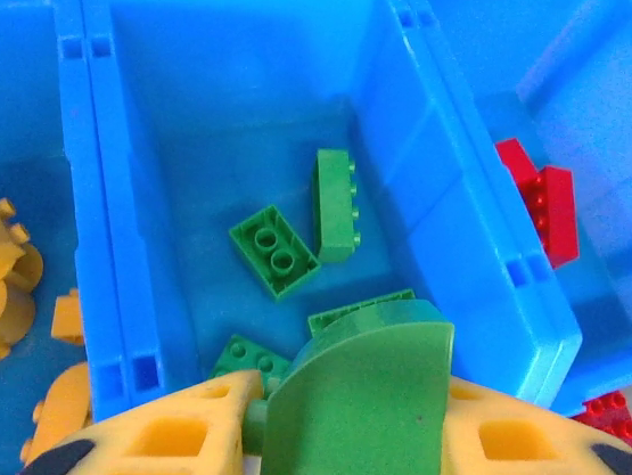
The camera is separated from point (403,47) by twenty-two centimetres.
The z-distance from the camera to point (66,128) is seventeen centimetres.
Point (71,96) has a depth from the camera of eighteen centimetres.
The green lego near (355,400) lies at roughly seven centimetres from the camera.
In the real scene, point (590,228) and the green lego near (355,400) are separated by thirty-one centimetres, point to point.
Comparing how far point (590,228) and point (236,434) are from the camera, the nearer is point (236,434).
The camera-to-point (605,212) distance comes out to thirty centimetres.
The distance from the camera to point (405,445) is seven centimetres.
